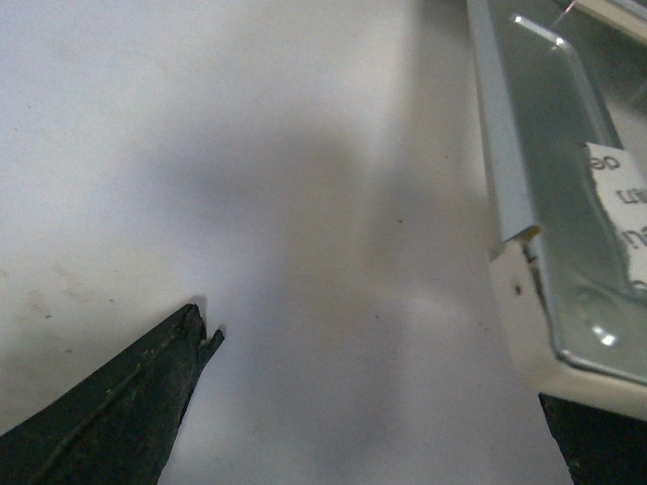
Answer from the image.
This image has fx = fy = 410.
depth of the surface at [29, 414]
Roughly 9 centimeters.
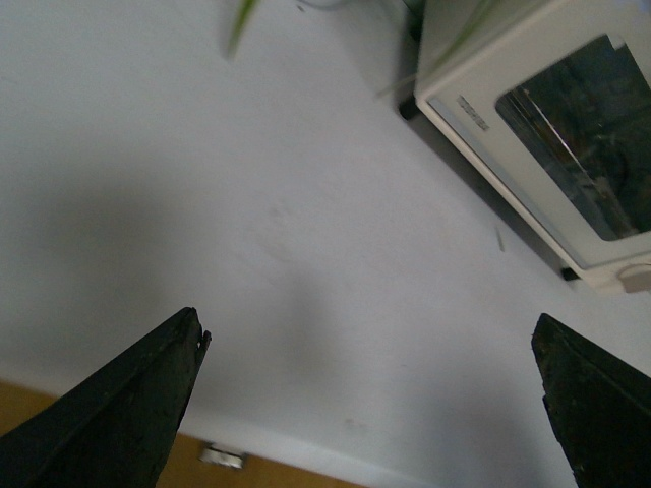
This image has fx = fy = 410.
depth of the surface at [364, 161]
Roughly 29 centimeters.
